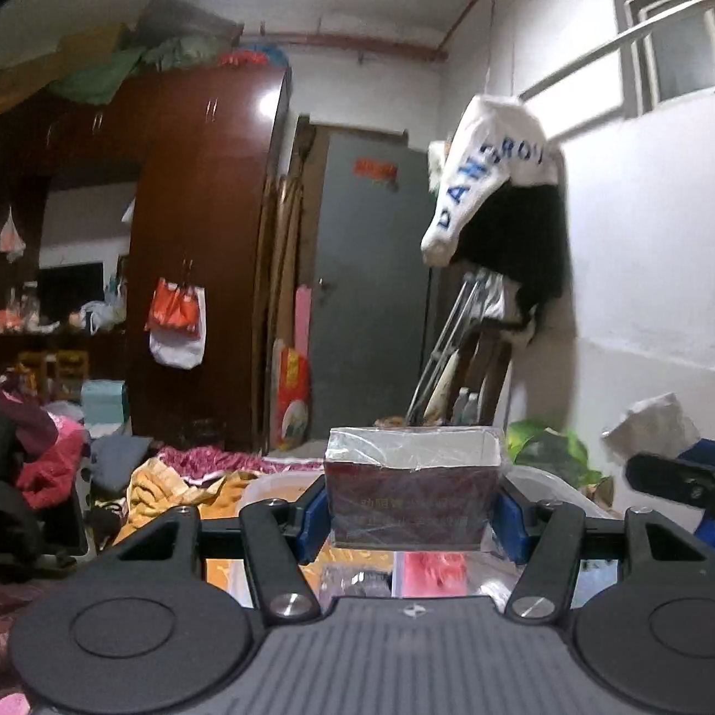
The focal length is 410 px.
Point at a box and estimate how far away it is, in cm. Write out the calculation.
Location: (403, 490)
Edge pixels: (326, 488), (497, 488)
Size in pixels = 497 - 326 = 171 px
Physical size ≈ 5.5 cm
Depth = focal length × physical size / size in pixels = 410 × 5.5 / 171 = 13.2 cm
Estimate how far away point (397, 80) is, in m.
2.378
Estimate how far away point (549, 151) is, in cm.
123.3
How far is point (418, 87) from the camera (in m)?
2.424
